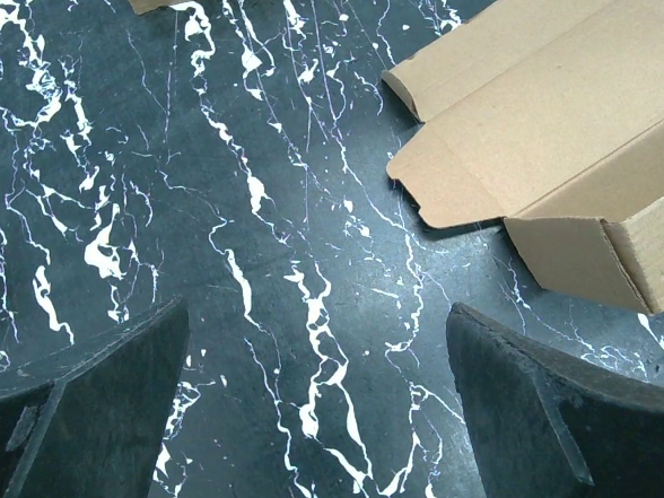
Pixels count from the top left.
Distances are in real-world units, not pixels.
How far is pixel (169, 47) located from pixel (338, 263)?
roughly 22.8 centimeters
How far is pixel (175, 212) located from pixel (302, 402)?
roughly 16.5 centimeters
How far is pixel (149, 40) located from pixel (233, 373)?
roughly 27.9 centimeters
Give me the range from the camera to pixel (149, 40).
roughly 36.3 centimeters
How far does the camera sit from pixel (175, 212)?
roughly 32.7 centimeters
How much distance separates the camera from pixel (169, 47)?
roughly 35.9 centimeters
